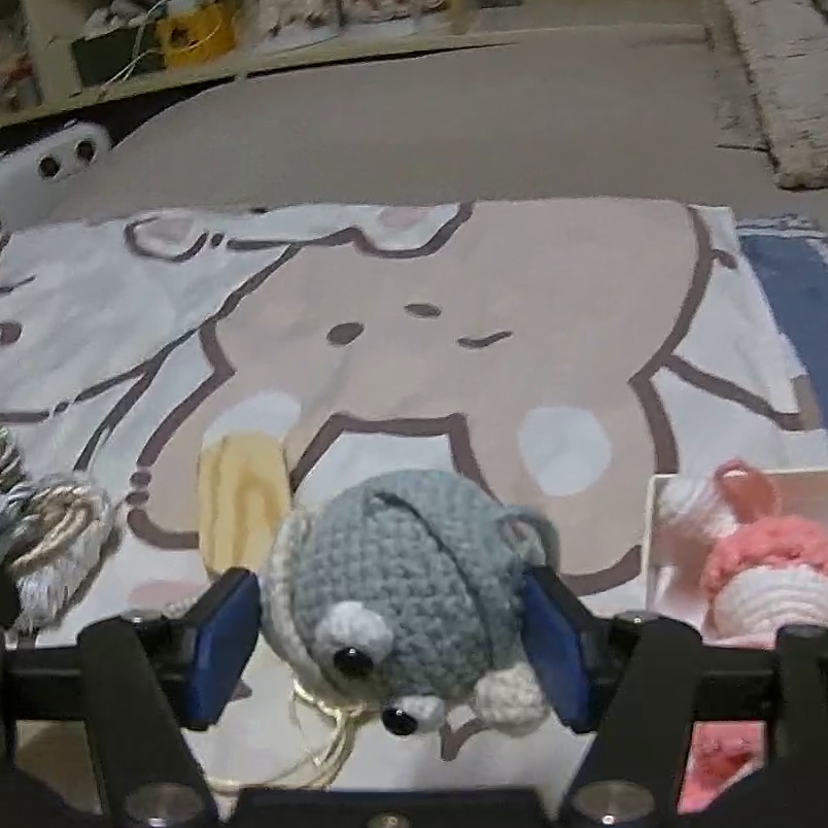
[request] Picture this frame reflected across its vertical center line. On which side of the pink crochet doll at (x=777, y=570), right or left, does the grey crocheted toy at (x=392, y=592) land?
[reply] right
[request] Of the statements the pink crochet doll at (x=777, y=570) is nearer or the grey crocheted toy at (x=392, y=592) is nearer, regarding closeness to the lens, which one is an error?
[reply] the pink crochet doll is nearer
[request] If the image were cropped to keep only x >= width / 2, would the pink crochet doll at (x=777, y=570) be cut out?
[reply] no
[request] Suppose scene points in front of the lens get negative z values. Which object's z is the maximum of the two, the grey crocheted toy at (x=392, y=592) or the pink crochet doll at (x=777, y=570)?
[reply] the grey crocheted toy
